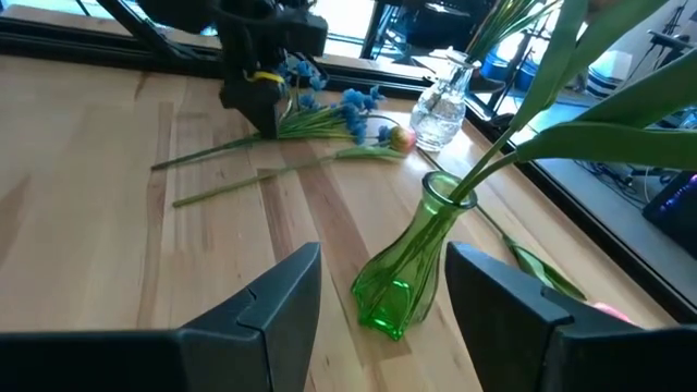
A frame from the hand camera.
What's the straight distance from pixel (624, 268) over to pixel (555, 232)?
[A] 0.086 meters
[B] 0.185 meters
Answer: A
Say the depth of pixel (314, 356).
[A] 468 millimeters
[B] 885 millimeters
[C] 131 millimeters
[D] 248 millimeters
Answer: D
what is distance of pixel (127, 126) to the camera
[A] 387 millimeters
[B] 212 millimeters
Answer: A
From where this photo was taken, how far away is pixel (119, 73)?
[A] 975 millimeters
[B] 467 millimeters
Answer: B
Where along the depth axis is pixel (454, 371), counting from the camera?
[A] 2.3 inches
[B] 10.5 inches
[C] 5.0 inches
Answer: B
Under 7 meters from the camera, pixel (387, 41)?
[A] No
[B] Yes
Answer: B
